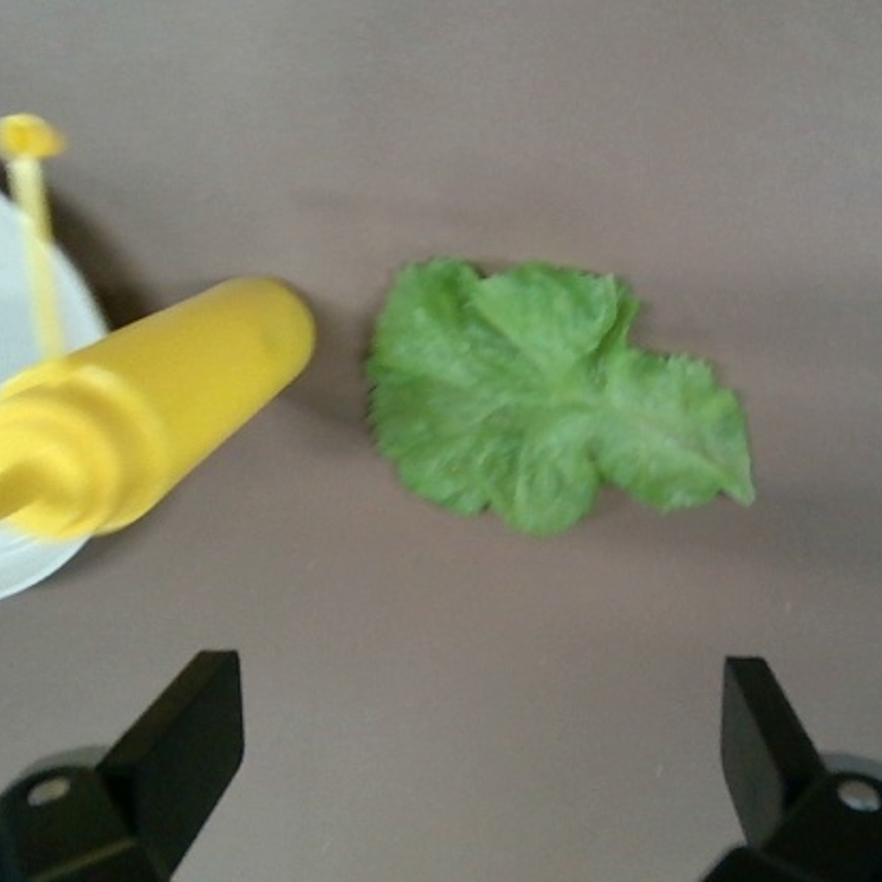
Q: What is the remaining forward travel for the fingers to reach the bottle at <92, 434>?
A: It's 4 centimeters.
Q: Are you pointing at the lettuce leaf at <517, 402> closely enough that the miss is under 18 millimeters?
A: No
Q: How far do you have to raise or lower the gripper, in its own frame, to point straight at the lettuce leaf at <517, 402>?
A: The gripper should go 3 centimeters up.
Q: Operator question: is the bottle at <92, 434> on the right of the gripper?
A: No
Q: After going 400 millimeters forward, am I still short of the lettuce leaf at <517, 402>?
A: No
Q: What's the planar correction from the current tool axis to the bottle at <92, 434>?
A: You'd move 10 centimeters left and 4 centimeters up.
